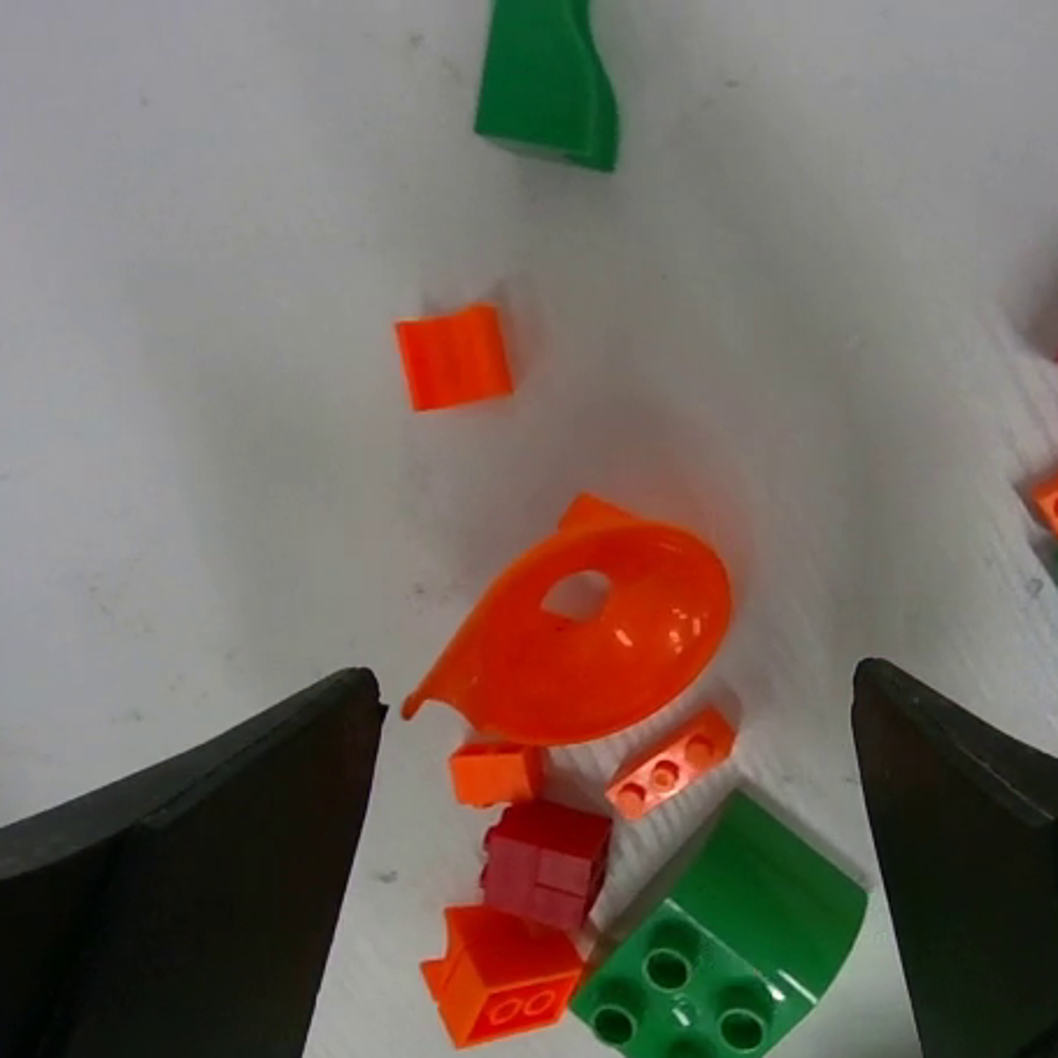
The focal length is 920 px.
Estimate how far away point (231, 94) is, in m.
0.164
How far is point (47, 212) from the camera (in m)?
0.178
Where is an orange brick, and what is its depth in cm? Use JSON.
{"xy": [498, 973], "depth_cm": 16.9}
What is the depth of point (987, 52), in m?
0.135
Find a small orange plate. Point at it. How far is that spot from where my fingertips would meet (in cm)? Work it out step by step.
Where the fingertips would meet: at (614, 684), depth: about 14.9 cm
Small orange plate: at (673, 761), depth: about 16.3 cm
Ahead = object depth - fingertip depth = 16.3 - 14.9 = 1.4 cm
Right of the fingertips: about 1.0 cm
Down from the fingertips: about 1.6 cm
Distance = sqrt(ahead^2 + right^2 + down^2) = sqrt(1.4^2 + 1.0^2 + 1.6^2) = 2.3 cm
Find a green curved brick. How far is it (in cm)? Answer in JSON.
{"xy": [724, 954], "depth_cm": 15.6}
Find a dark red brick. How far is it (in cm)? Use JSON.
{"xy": [545, 861], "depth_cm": 16.6}
